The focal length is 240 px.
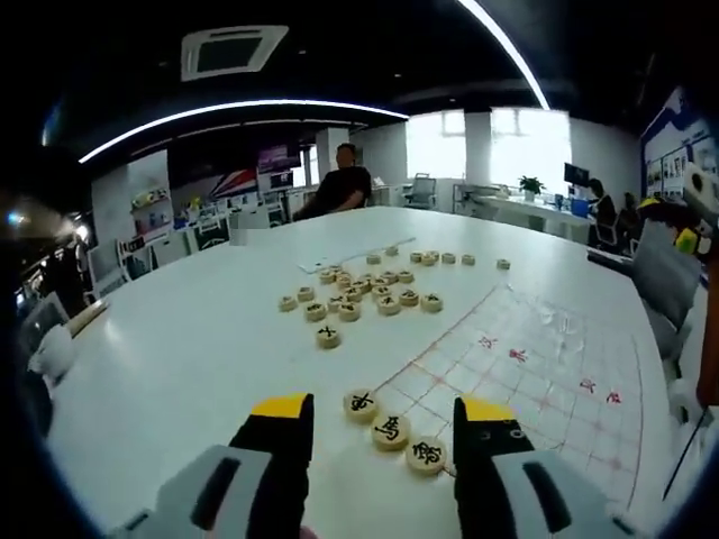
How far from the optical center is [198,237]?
3650mm

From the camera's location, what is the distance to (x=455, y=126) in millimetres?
4077

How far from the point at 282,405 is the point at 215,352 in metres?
0.200

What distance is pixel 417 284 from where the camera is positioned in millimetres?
355

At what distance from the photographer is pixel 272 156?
2.567m

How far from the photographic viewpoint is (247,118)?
341.4 centimetres

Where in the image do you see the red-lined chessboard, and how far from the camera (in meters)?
(528, 372), 0.178 meters

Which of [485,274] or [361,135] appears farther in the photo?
[361,135]

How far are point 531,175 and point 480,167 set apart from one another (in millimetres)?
1118

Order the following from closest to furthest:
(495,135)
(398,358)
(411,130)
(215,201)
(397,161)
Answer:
(398,358) < (495,135) < (215,201) < (411,130) < (397,161)

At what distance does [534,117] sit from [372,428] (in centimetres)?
525.1

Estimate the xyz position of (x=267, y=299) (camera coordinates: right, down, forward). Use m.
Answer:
(-0.166, 0.014, 0.339)

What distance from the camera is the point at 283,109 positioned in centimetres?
359.6

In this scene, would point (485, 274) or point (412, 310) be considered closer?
point (412, 310)

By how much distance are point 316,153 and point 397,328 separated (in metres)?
6.867

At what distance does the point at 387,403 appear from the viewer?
17.0 cm

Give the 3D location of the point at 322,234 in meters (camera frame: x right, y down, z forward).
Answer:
(-0.160, -0.171, 0.697)

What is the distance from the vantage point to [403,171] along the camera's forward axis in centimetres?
537.2
